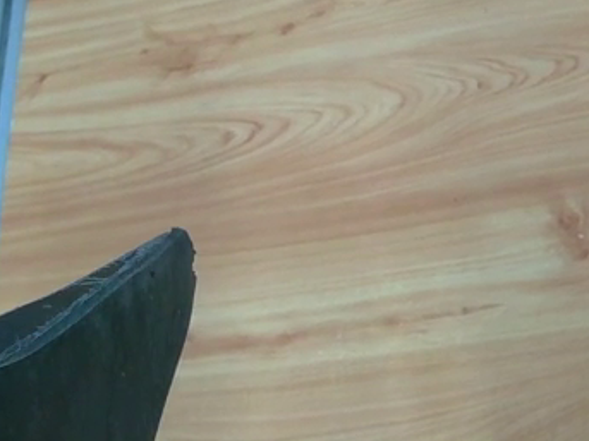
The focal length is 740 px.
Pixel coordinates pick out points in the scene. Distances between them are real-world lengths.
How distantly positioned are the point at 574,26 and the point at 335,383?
238 millimetres

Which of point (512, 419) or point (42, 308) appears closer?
point (42, 308)

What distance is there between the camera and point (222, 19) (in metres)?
0.469

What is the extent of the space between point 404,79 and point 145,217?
0.166m

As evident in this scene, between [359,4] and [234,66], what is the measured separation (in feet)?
0.279

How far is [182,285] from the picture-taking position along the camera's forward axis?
15.0 cm

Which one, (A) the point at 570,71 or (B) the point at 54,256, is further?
(B) the point at 54,256

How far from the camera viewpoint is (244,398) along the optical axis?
38.7cm

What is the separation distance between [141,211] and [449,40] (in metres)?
0.202

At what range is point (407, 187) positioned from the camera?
39.9cm

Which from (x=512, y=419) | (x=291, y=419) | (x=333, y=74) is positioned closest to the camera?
(x=512, y=419)

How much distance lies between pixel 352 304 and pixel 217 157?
0.395 feet

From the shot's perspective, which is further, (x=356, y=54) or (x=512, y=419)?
(x=356, y=54)

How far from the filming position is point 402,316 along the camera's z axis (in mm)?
377

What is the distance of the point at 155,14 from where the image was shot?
484mm

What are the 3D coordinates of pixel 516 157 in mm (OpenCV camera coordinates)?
(119, -34, 388)

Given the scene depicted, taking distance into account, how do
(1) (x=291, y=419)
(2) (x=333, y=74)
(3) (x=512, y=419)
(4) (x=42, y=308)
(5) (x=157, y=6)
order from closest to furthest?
(4) (x=42, y=308), (3) (x=512, y=419), (1) (x=291, y=419), (2) (x=333, y=74), (5) (x=157, y=6)

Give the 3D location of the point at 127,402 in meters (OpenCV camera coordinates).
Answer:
(-0.025, 0.028, 0.122)

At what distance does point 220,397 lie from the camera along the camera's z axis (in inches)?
15.36

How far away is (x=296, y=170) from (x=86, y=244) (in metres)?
0.125

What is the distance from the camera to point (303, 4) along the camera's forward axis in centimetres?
45.7

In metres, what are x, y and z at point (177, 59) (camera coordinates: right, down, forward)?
(-0.071, -0.100, 0.468)

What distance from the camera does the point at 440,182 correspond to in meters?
0.395
